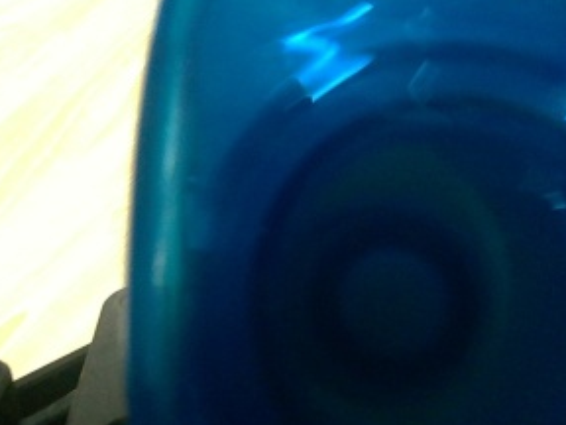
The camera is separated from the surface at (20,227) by 10 inches.
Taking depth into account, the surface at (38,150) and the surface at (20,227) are 2 inches apart.
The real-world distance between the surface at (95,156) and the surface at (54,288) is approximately 3 inches.
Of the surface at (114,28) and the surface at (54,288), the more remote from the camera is the surface at (114,28).
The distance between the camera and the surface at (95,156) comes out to 10 inches.
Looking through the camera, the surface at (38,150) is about 10 inches away.
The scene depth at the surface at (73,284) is 9 inches.
